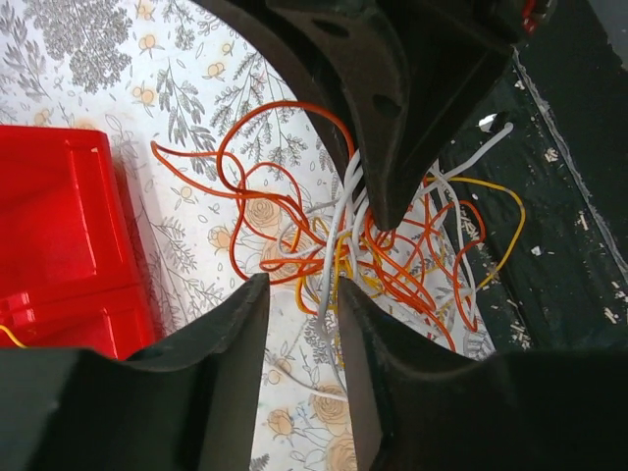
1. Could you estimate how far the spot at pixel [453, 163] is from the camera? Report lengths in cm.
approx. 26.5 centimeters
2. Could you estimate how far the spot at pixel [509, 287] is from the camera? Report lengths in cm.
approx. 25.5 centimeters
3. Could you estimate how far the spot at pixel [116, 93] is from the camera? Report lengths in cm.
approx. 32.0 centimeters
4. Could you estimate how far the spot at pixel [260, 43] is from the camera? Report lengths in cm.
approx. 10.6 centimeters
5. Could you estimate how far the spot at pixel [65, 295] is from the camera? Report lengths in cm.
approx. 24.1 centimeters
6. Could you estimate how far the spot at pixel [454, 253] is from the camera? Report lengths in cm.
approx. 25.9 centimeters
